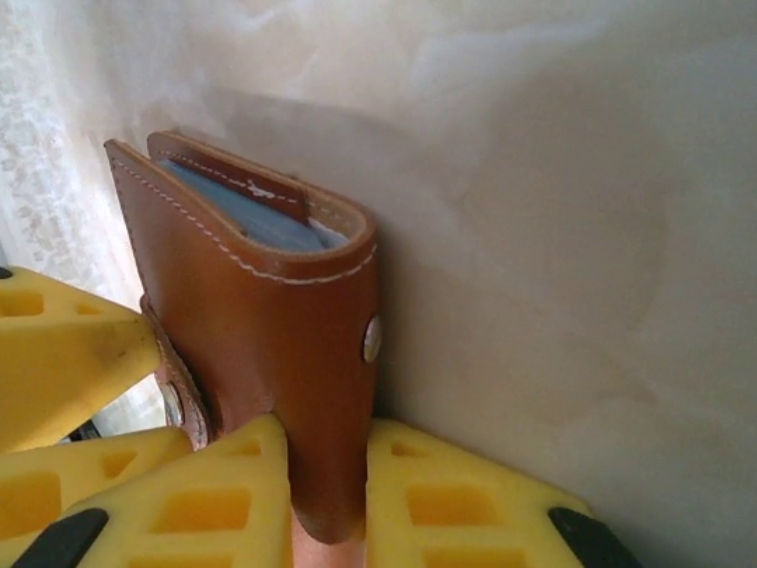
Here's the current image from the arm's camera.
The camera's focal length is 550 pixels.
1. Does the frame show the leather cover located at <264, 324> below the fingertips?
No.
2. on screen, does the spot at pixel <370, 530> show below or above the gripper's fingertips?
Below.
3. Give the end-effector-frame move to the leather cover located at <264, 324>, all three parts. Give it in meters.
Left: 0.009 m; up: 0.031 m; back: 0.009 m.
